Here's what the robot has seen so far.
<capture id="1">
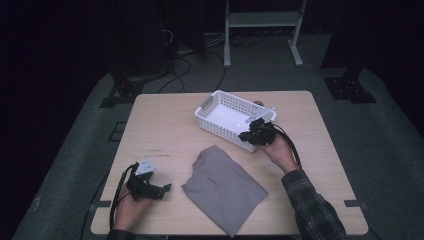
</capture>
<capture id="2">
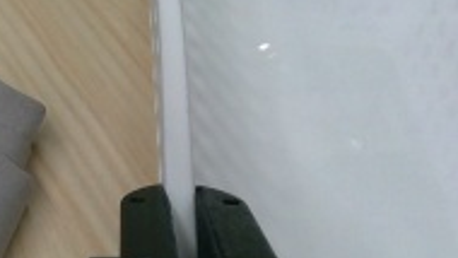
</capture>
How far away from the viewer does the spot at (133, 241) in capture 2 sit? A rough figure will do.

approx. 8 cm

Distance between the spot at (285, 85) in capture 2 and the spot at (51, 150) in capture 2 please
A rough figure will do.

approx. 10 cm

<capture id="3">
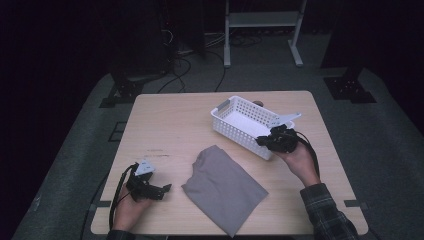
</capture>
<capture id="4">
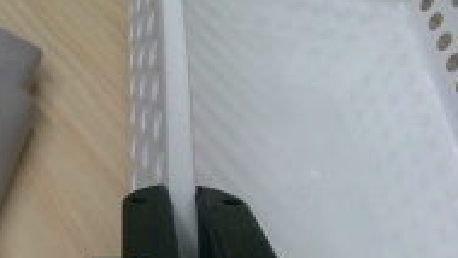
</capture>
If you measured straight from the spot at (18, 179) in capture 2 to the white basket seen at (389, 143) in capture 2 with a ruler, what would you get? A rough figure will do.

approx. 15 cm

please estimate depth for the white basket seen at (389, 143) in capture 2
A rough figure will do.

approx. 23 cm

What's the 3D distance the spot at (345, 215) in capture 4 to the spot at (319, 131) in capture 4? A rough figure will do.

approx. 4 cm

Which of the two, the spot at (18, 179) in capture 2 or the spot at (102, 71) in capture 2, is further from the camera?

the spot at (102, 71) in capture 2

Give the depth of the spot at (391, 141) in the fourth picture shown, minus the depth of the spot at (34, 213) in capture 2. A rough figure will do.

8 cm

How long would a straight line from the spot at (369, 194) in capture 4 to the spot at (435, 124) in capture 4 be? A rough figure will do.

approx. 6 cm

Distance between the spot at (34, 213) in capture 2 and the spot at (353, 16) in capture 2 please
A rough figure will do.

approx. 17 cm

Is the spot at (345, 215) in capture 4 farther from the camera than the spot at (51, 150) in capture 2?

yes

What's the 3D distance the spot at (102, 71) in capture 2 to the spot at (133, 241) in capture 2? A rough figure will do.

approx. 15 cm

